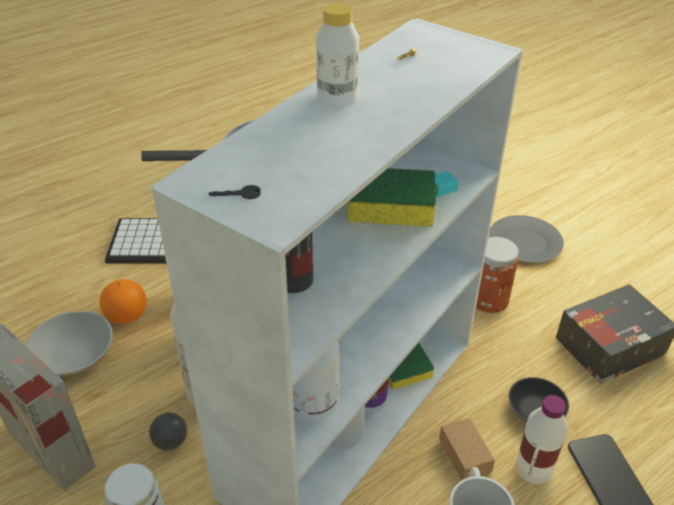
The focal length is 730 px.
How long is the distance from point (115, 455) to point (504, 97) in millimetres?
766

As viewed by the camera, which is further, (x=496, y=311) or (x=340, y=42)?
(x=496, y=311)

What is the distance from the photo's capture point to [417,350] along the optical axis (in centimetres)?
122.4

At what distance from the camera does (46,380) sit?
0.96 m

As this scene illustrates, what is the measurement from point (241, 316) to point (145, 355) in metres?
0.59

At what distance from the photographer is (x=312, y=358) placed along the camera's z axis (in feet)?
2.53

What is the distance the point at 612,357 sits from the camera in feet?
3.85

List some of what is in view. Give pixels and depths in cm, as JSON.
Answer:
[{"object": "ball", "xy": [168, 431], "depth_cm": 108.0}, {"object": "box", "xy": [466, 448], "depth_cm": 108.2}, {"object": "plate", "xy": [529, 236], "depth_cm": 149.4}]

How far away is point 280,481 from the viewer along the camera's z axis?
0.88m

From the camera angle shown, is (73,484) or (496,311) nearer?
(73,484)

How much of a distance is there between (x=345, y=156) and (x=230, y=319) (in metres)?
0.20

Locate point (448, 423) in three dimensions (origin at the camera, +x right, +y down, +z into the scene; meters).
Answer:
(0.175, 0.270, 1.154)

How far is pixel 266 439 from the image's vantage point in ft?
2.76

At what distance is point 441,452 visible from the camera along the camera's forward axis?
111.5cm

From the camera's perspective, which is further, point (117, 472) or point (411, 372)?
point (411, 372)

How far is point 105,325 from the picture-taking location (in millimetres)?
1267

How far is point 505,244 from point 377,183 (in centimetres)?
42.7

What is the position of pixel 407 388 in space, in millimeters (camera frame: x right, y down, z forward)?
(115, 222, 1197)
